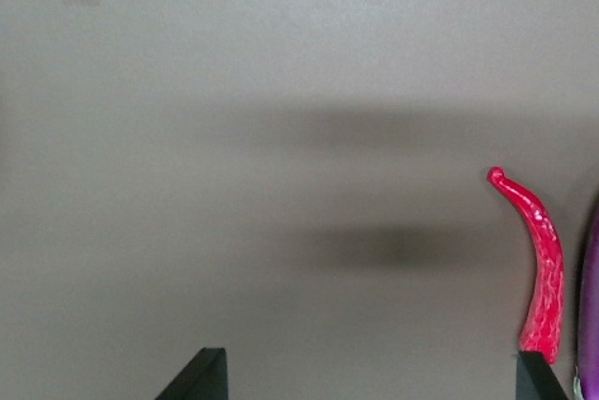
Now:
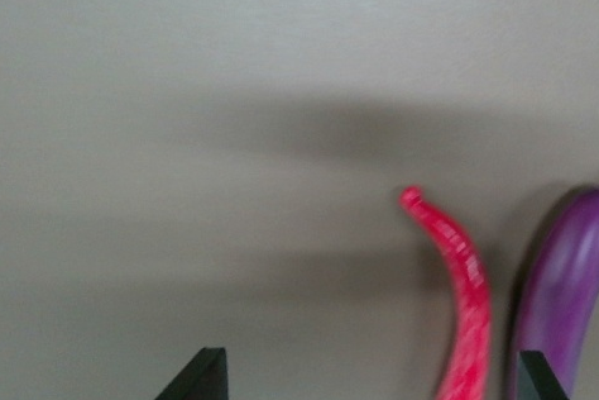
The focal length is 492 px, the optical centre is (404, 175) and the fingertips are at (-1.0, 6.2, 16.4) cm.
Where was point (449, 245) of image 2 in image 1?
[528, 212]
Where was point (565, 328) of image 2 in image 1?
out of view
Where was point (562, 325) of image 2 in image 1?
out of view
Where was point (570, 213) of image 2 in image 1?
out of view
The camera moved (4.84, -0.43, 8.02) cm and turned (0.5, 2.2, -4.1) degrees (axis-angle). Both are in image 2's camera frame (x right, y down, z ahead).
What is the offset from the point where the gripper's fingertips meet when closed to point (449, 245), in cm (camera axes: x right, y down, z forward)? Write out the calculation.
Match in image 1: (528, 212)
Lens distortion: small
Corrected for the turn = (528, 212) rotated by (-0.5, -2.2, 4.1) degrees = (505, 224)
Shift in x = 505 - 449 = 56 px
Pixels from centre = 505 - 404 = 101 px
Depth = (focal length * move right - pixels from centre * move ahead) / shift = (492 * 4.84 - 101 * 8.02) / 56 = (2381.28 - 810.02) / 56 = 1571.26 / 56 = 28.1 cm
Right of the camera = (x - centre x) * depth / focal length = (449 - 404) * 28.1 / 492 = 2.6 cm
Down from the camera = (y - centre y) * depth / focal length = (245 - 175) * 28.1 / 492 = 4.0 cm
Offset = (right, down, depth) - fingertips = (2.6, 4.0, 28.1) - (-1.0, 6.2, 16.4) = (3.6, -2.2, 11.7) cm
If I closed now, would that point be between the fingertips? no
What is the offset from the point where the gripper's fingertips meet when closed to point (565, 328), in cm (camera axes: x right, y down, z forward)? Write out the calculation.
Match in image 1: out of view, so can't triangulate
Depth by eye: about 26.9 cm
Right of the camera = (x - centre x) * depth / focal length = (565 - 404) * 26.9 / 492 = 8.8 cm
Down from the camera = (y - centre y) * depth / focal length = (328 - 175) * 26.9 / 492 = 8.4 cm
Offset = (right, down, depth) - fingertips = (8.8, 8.4, 26.9) - (-1.0, 6.2, 16.4) = (9.8, 2.2, 10.5) cm
If I closed now, would that point be between the fingertips? no
